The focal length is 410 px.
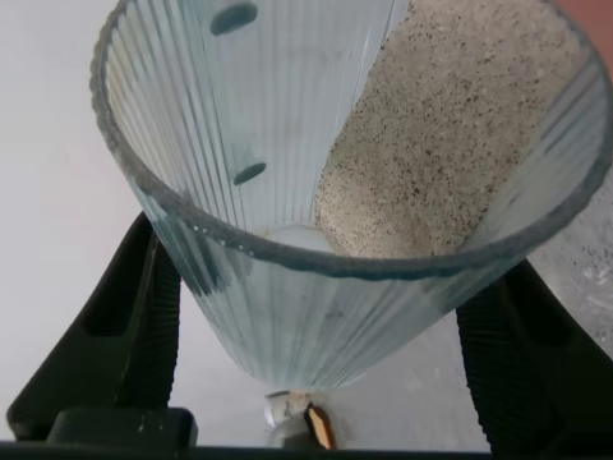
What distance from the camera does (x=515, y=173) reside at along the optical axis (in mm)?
95

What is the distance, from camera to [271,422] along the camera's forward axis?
124.2 cm

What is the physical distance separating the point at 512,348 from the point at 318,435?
1.151m

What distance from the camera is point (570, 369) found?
76mm

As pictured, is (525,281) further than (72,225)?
No

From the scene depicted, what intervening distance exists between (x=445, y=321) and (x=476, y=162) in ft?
1.057

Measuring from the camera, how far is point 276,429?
1.260 metres

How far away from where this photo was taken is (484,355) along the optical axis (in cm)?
9.7

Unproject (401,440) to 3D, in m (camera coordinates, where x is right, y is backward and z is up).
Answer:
(0.132, -0.585, -0.293)

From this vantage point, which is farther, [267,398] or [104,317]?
[267,398]

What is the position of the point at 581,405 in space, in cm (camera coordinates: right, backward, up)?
(4.5, -7.1, -2.9)

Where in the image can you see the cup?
(298, 219)

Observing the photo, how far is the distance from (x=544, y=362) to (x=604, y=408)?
0.010m

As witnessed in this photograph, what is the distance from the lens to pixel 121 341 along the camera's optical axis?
0.242ft

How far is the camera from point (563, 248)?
9.89 inches

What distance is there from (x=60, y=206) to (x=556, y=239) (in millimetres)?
563

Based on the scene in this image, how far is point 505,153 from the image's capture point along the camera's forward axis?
0.099m

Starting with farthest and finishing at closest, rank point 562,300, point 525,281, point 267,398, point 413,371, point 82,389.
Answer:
point 267,398
point 413,371
point 562,300
point 525,281
point 82,389
